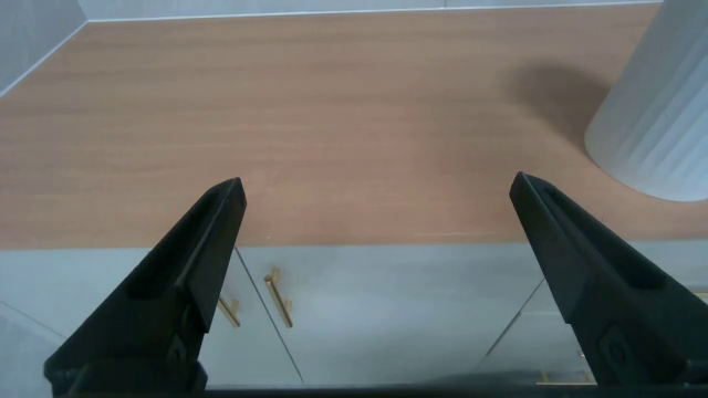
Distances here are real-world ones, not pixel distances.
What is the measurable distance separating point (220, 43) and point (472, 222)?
0.582 metres

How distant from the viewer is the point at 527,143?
0.479 m

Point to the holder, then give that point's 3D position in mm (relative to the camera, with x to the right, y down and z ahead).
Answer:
(655, 111), at (314, -96, 364)

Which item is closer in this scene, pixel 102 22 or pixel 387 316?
pixel 387 316

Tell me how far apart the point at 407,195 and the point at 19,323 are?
0.708 m

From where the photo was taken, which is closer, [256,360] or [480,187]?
[480,187]

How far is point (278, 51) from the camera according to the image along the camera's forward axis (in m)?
0.651

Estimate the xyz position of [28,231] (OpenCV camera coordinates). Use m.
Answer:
(-0.369, 0.032, 0.395)

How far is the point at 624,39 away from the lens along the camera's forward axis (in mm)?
681

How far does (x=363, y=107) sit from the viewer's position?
1.747ft

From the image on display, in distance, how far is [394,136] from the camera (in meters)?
0.487

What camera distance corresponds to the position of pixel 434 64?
0.618 m

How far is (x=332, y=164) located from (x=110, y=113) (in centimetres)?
36.5

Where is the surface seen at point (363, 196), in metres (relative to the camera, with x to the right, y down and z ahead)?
(0.011, -0.008, 0.415)

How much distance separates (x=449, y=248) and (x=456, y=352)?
1.655 ft

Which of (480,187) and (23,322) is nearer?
(480,187)

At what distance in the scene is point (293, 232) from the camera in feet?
1.252

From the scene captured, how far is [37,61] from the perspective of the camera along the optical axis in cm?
65.9
